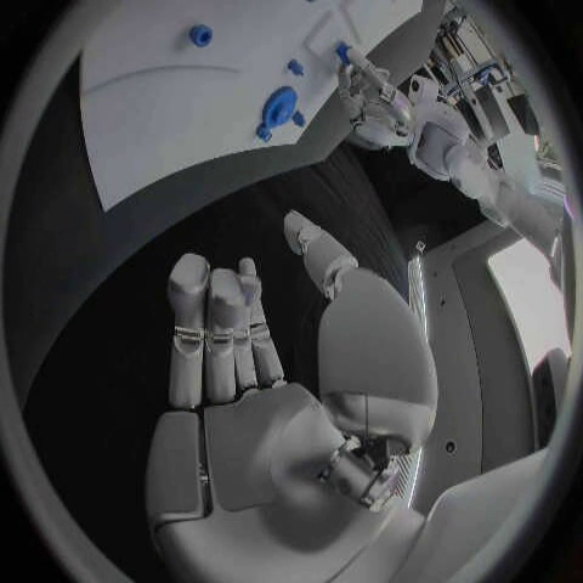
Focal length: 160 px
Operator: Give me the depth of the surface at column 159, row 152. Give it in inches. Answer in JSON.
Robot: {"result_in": 4.6}
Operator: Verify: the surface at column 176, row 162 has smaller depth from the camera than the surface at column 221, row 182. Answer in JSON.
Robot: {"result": true}
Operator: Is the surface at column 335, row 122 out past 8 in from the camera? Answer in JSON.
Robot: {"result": true}
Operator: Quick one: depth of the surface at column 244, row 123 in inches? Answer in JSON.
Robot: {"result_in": 7.1}
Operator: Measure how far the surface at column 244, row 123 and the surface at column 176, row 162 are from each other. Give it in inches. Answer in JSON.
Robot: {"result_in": 4.0}
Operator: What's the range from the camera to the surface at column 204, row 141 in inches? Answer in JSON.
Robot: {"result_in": 6.2}
